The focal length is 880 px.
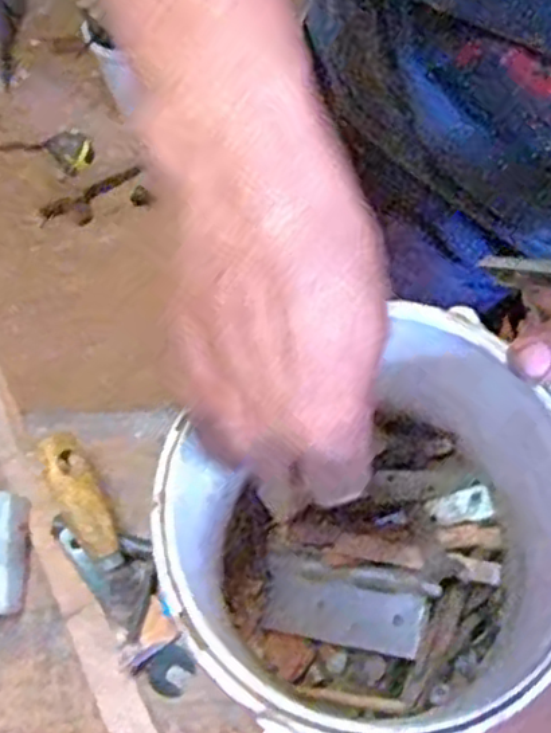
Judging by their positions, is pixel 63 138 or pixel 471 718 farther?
pixel 63 138

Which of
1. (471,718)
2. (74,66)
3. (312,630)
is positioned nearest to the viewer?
(471,718)

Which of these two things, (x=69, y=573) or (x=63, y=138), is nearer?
(x=69, y=573)

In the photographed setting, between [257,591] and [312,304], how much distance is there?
0.28 m

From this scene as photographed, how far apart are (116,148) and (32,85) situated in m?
0.25

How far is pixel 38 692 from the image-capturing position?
1.712ft

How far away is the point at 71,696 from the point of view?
0.52 metres

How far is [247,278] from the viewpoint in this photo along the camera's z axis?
0.28 m

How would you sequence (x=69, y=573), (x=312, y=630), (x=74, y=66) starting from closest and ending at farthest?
(x=312, y=630) → (x=69, y=573) → (x=74, y=66)

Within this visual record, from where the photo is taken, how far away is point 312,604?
0.50 metres

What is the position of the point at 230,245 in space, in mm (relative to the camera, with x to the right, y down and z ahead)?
(-14, -39, 279)

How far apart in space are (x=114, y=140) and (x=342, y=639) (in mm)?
1227

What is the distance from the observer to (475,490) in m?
0.50

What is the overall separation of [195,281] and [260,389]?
41mm

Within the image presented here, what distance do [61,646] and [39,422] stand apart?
14.3 centimetres

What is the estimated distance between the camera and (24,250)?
1.48 meters

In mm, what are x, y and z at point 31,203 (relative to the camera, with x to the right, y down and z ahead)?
(-418, -281, 1510)

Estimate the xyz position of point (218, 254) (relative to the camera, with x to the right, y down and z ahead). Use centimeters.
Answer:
(-1.8, -3.6, 28.2)

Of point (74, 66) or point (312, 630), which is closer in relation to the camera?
point (312, 630)

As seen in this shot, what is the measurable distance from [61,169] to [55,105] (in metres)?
0.15

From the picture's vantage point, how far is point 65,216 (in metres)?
1.49

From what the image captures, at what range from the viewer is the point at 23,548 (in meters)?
0.53

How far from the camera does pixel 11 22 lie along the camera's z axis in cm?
163.8
